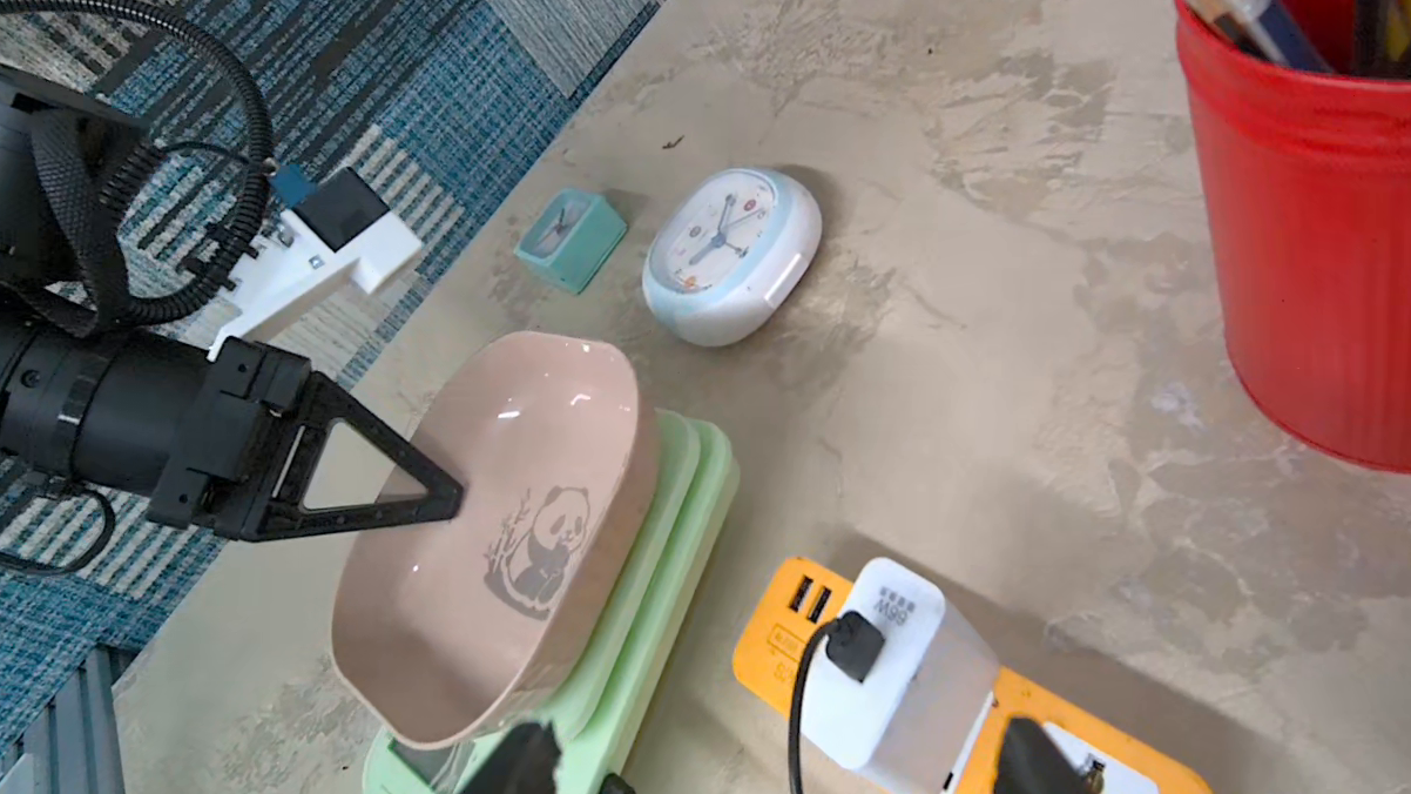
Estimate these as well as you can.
Prompt: will need to grip the white clock seen at column 729, row 257, how wide is it
Measure in centimeters. Roughly is fine. Leave out the unit.
Response: 10

Prompt: Which one is less deep in the scene, the scale seen at column 595, row 712 or the white clock seen at column 729, row 257?
Response: scale

Prompt: How far do you reckon the white adapter seen at column 893, row 727 is from the teal clock seen at column 565, row 248 (centimeters)? Roughly is fine. Leave out the unit.
Response: 40

Prompt: So how far away from us is the thin black plug seen at column 853, row 644 in this picture (centimeters)? Roughly is fine. Leave out the unit.
Response: 21

Prompt: Ranking the teal clock seen at column 565, row 248 and the white adapter seen at column 893, row 727 by distance from the camera, which comes out farther?
Response: teal clock

